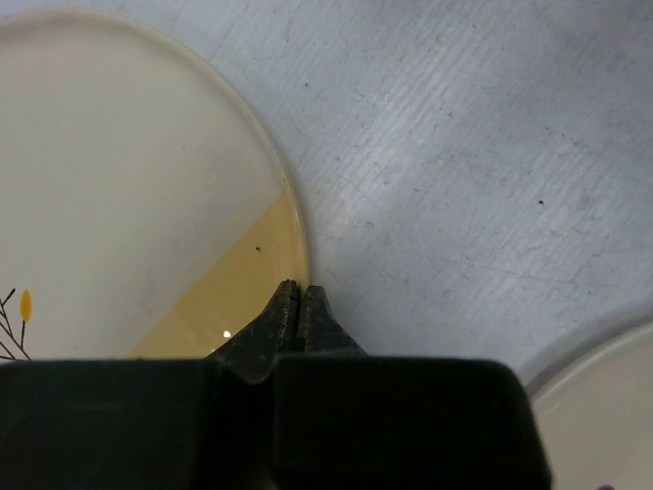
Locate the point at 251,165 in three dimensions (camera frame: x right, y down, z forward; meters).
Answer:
(-0.026, -0.032, 0.157)

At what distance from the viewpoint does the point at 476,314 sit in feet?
0.491

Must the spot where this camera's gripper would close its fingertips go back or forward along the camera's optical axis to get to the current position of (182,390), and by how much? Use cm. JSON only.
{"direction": "back", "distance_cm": 11.7}

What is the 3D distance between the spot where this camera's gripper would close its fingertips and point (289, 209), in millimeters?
33

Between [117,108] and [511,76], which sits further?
[117,108]

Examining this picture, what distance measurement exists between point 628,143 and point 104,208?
202mm

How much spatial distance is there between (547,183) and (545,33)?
0.052m

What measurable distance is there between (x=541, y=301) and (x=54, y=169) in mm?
206

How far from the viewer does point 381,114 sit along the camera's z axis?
0.150 meters

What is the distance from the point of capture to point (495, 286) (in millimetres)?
148

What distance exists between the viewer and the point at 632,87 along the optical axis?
13.5cm

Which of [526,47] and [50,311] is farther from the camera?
[50,311]

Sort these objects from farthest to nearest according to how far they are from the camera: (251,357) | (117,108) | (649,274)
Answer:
(117,108), (649,274), (251,357)

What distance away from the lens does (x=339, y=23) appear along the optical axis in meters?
0.150

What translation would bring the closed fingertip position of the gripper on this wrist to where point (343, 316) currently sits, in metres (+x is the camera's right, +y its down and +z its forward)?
(0.015, 0.010, 0.009)

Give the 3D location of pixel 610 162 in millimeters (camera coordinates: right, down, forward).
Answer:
(102, -30, 138)

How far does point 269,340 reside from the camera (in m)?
0.090

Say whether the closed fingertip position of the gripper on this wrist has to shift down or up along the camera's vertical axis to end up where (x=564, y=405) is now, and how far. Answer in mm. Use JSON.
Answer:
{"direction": "down", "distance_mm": 37}

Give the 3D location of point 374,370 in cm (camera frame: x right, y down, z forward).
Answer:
(0.5, 1.0, 3.3)

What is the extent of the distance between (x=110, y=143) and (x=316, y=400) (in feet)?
0.560

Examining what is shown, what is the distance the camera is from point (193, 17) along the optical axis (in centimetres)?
15.9

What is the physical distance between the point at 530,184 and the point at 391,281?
0.200 ft

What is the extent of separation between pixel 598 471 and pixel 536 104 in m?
0.130

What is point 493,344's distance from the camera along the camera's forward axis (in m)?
0.150

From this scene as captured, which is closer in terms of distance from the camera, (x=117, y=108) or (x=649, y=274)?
(x=649, y=274)

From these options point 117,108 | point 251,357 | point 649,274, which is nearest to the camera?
point 251,357

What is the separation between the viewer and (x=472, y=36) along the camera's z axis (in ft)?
0.467
